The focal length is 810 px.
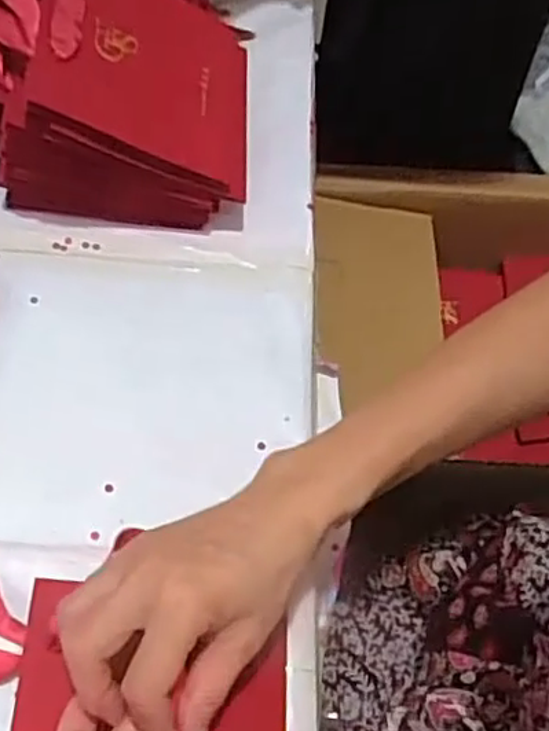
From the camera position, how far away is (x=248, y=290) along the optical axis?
1.835 ft

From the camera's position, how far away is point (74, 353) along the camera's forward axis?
525 mm

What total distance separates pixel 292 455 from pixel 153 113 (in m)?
0.26

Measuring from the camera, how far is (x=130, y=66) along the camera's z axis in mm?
537

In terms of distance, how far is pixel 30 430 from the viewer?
19.32 inches

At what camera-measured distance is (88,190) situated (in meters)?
0.55

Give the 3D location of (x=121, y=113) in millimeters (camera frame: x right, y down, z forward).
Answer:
(-99, -157, 517)

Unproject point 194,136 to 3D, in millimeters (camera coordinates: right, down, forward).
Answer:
(-56, -151, 552)

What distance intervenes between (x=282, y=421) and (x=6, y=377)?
0.587ft

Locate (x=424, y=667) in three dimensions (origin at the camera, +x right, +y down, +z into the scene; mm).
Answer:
(87, 181, 475)

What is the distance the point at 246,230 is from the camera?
1.906 ft

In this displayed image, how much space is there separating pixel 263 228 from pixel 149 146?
10.6cm

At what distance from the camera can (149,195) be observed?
1.799 ft

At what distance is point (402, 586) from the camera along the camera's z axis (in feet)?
1.80

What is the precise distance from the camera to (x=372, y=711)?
1.658 ft

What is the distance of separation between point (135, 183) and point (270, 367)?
15.1 centimetres

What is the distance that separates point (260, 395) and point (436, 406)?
0.459 ft
